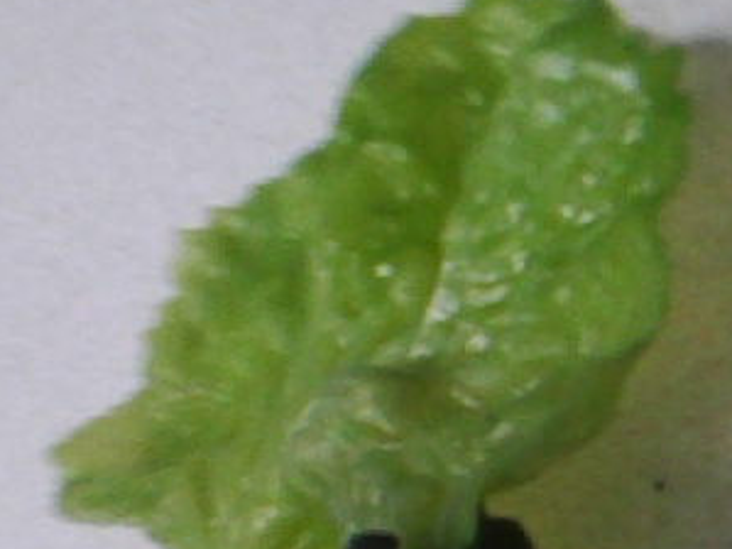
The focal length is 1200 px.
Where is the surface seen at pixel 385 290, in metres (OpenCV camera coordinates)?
(0.002, 0.002, 0.142)

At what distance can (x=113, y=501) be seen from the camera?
0.161 meters

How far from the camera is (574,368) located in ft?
0.414

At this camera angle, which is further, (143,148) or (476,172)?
(143,148)

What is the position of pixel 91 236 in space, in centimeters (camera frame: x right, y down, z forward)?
(-5.3, -0.7, 23.6)

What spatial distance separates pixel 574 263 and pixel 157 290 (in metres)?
0.110

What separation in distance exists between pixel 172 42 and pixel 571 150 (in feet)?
0.411

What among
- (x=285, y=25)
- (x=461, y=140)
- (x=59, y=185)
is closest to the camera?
(x=461, y=140)

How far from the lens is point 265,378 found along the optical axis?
152 millimetres

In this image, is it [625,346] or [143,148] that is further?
[143,148]

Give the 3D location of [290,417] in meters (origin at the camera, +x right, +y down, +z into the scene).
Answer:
(-0.009, 0.017, 0.145)

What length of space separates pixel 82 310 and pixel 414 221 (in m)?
0.107

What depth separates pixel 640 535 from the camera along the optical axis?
0.504 feet

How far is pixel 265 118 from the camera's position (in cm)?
21.9

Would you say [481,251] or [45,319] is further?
[45,319]

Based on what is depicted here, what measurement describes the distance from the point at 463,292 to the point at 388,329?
0.011m

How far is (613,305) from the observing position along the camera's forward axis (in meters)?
0.126

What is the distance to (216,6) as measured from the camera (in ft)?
0.769

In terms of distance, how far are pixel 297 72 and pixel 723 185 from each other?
0.280 feet

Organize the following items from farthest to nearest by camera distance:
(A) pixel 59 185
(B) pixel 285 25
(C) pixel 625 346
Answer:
1. (A) pixel 59 185
2. (B) pixel 285 25
3. (C) pixel 625 346

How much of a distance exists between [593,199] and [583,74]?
0.015 metres

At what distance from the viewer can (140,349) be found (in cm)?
21.9

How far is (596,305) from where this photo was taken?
0.127 metres
